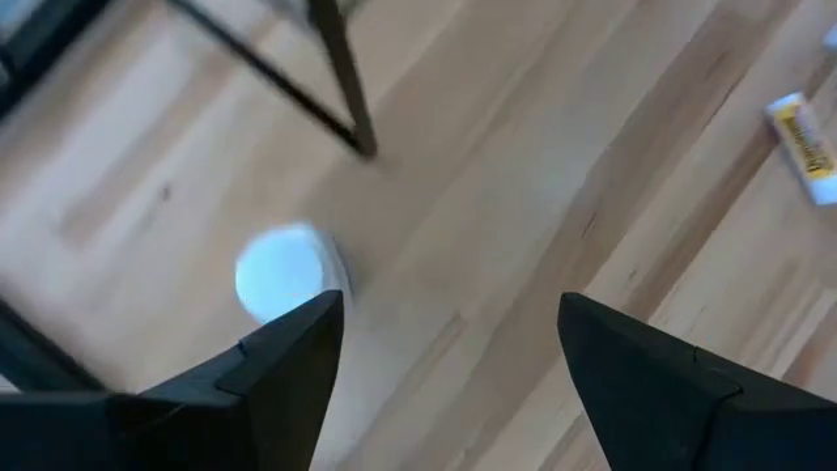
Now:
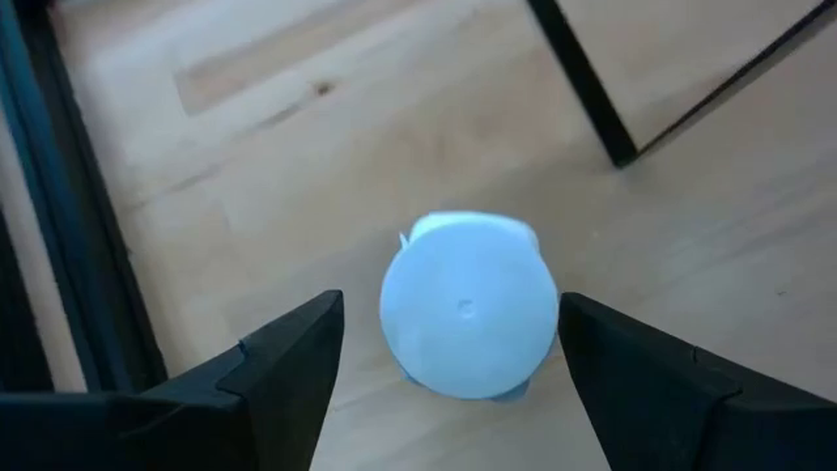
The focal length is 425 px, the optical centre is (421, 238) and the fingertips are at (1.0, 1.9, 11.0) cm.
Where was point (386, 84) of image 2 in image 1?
[211, 168]
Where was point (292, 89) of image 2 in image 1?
[147, 200]
